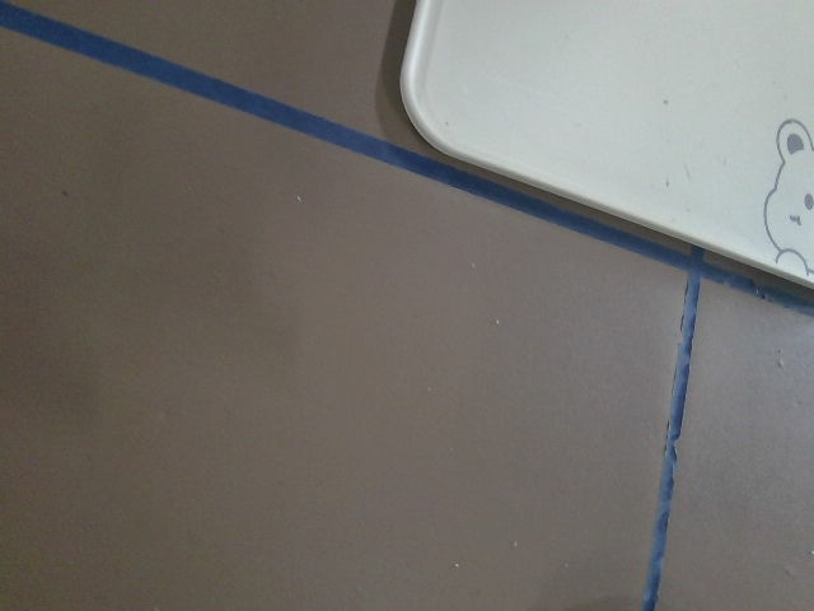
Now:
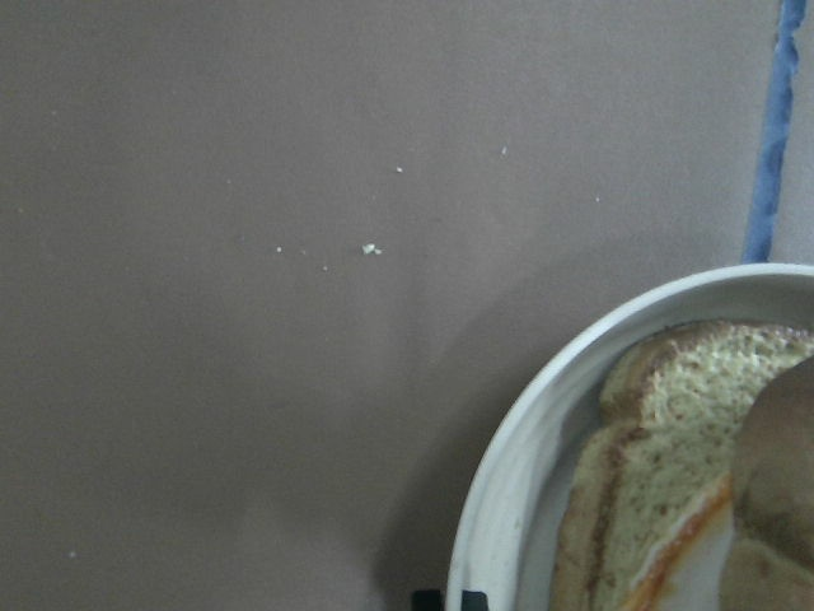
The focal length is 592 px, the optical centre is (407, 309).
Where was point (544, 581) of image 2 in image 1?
out of view
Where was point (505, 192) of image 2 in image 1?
[515, 571]
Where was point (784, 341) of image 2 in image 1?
out of view
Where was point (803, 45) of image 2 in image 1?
[679, 450]
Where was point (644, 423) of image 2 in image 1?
out of view
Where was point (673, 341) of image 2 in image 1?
out of view
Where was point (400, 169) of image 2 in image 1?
[456, 566]
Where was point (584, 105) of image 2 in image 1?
[559, 508]
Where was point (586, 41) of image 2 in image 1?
[562, 468]
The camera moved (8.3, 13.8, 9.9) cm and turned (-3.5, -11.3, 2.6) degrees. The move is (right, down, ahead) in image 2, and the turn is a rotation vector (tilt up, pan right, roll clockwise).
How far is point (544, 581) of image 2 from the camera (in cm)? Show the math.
In image 1: out of view, so can't triangulate
Depth by eye ~ 16.3 cm
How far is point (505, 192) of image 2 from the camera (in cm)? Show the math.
In image 1: (515, 571)
Lens distortion: small
Without the rotation = (515, 571) rotated by (3.5, 11.3, -2.6) degrees = (649, 535)
Shift in y = 535 - 192 = 343 px
Pixels from centre = 535 - 309 = 226 px
Depth = (focal length * move down - pixels from centre * move ahead) / shift = (592 * 13.8 - 226 * 9.9) / 343 = (8169.6 - 2237.4) / 343 = 5932.2 / 343 = 17.3 cm
